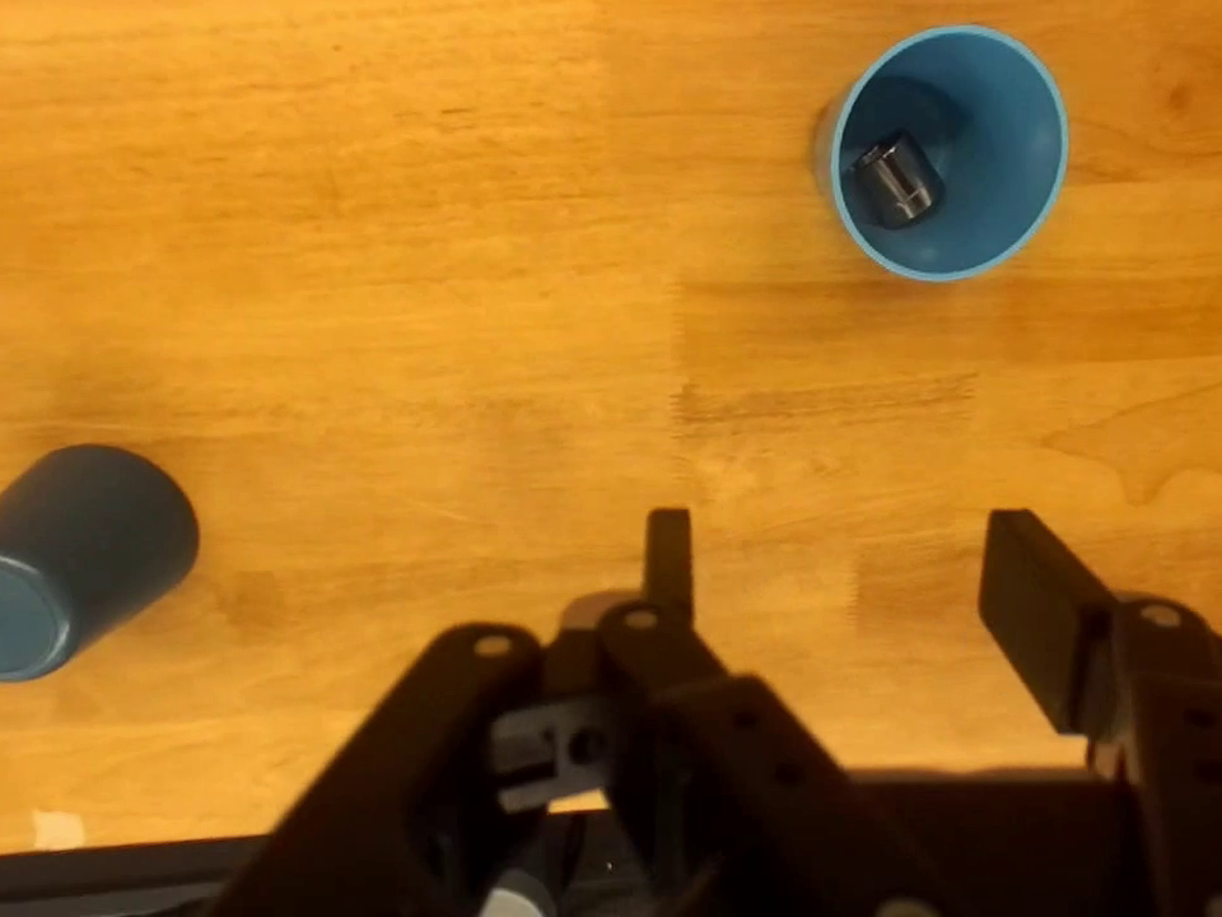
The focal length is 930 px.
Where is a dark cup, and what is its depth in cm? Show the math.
Pixel: (77, 549)
Opposite edges: (2, 493), (101, 634)
Span in the image = sqrt((101 - 2)^2 + (634 - 493)^2) = 172 px
Real span ≈ 6.5 cm
Distance = focal length * real span / span in the image = 930 * 6.5 / 172 = 35.1 cm
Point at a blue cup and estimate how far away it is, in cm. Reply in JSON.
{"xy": [1003, 158], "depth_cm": 32.6}
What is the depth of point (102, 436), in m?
0.397
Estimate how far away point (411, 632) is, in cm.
43.9
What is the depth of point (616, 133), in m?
0.369
